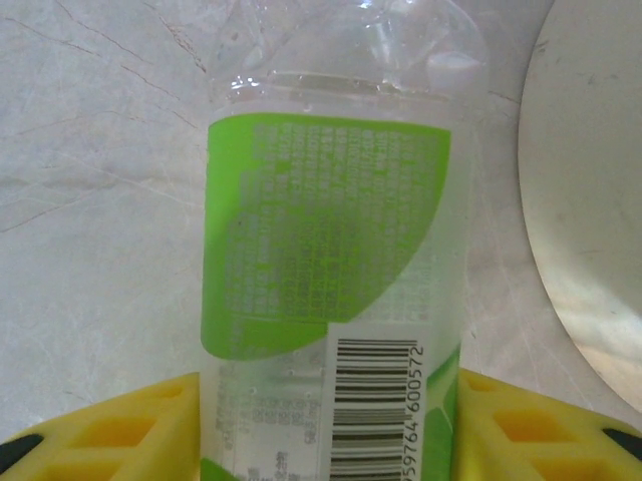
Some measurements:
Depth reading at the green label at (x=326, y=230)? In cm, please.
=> About 6.7cm.
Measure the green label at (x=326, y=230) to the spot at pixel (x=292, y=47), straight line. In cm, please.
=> About 8.2cm.
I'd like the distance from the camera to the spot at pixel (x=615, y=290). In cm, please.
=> About 10.4cm.
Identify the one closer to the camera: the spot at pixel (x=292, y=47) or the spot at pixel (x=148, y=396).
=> The spot at pixel (x=148, y=396).
